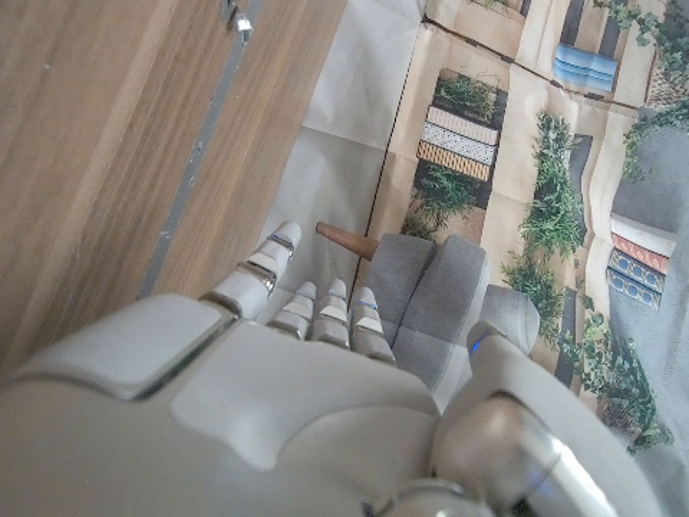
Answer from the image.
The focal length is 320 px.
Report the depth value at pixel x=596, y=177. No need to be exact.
about 53 centimetres
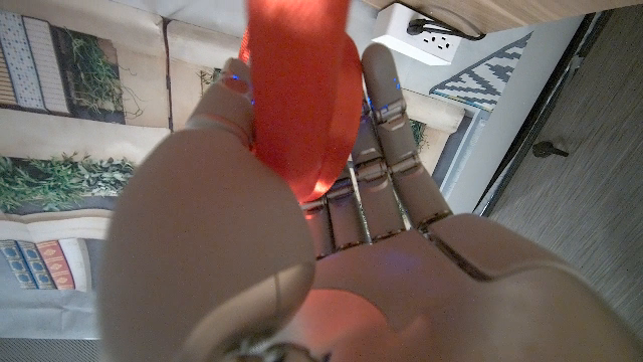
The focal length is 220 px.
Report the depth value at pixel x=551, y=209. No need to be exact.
about 112 centimetres
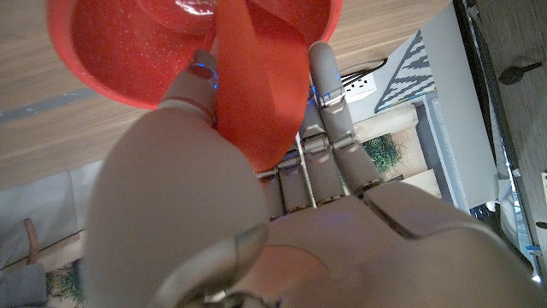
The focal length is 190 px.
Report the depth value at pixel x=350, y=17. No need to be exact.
about 22 centimetres
